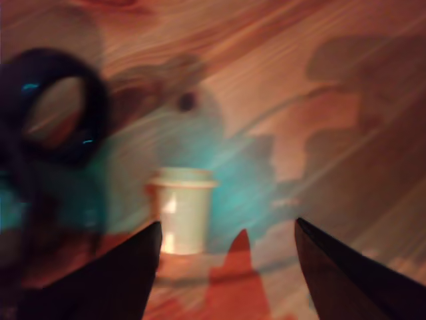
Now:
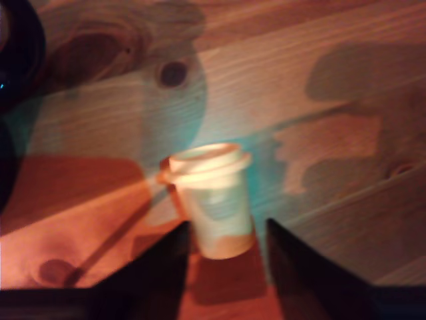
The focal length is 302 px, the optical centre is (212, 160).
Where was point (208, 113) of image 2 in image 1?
[219, 122]
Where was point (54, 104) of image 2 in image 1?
[111, 144]
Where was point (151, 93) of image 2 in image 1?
[175, 119]
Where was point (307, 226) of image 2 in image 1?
[316, 185]
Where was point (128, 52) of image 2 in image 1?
[151, 95]
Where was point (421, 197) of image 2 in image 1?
[397, 141]
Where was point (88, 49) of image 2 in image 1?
[124, 100]
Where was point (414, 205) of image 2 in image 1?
[393, 149]
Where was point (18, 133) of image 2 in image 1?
[91, 170]
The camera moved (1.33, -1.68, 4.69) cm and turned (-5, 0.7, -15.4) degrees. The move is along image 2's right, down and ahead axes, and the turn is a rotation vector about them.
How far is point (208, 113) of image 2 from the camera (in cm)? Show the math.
Same point in image 1: (219, 122)
Lens distortion: small
Corrected for the turn = (219, 122) rotated by (5, -0.7, 15.4) degrees = (229, 98)
Shift in x = 229 - 208 = 21 px
Pixels from centre = 229 - 212 = 17 px
Depth = (focal length · move right - pixels from centre · move ahead) / shift = (302 · 1.33 - 17 · 4.69) / 21 = (401.66 - 79.73) / 21 = 321.93 / 21 = 15.3 cm
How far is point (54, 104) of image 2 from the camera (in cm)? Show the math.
Same point in image 1: (111, 144)
Lens distortion: small
Corrected for the turn = (111, 144) rotated by (5, -0.7, 15.4) degrees = (117, 90)
Shift in x = 117 - 54 = 63 px
Pixels from centre = 117 - 212 = -95 px
Depth = (focal length · move right - pixels from centre · move ahead) / shift = (302 · 1.33 - (-95) · 4.69) / 63 = (401.66 - (-445.55)) / 63 = 847.21 / 63 = 13.4 cm
